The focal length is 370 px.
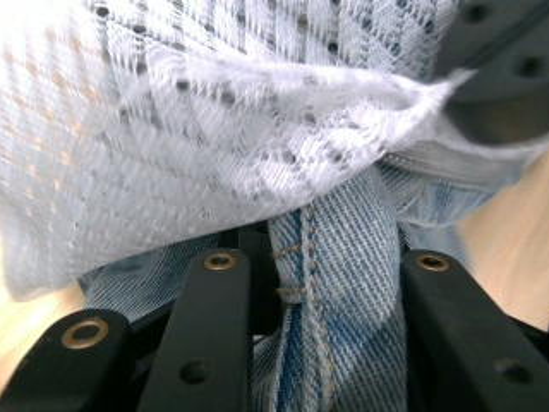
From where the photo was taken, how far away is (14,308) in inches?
7.01

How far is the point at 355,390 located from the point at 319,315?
0.014 m

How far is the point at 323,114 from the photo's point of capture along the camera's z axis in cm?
7.3

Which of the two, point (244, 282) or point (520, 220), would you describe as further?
point (520, 220)

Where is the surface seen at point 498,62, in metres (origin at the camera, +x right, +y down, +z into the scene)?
(0.037, -0.024, 0.060)

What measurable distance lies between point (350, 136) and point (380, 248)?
23 millimetres

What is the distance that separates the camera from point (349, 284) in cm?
7.1

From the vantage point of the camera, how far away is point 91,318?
0.063 m

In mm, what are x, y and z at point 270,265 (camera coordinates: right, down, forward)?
(-1, 13, 82)

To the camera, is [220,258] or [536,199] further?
[536,199]

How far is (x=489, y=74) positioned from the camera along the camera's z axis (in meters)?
0.061

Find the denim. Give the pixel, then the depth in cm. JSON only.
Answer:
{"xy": [335, 258], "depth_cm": 7.2}

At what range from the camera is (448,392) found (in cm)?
5.4

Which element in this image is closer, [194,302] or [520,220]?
[194,302]

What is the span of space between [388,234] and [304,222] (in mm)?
18

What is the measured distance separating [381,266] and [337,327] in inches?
0.57

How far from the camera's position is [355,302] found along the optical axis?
0.228ft

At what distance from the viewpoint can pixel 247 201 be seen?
0.080m
